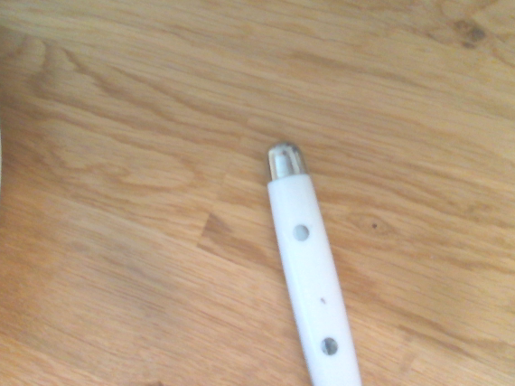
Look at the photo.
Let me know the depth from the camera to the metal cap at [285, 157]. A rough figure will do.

19 cm.

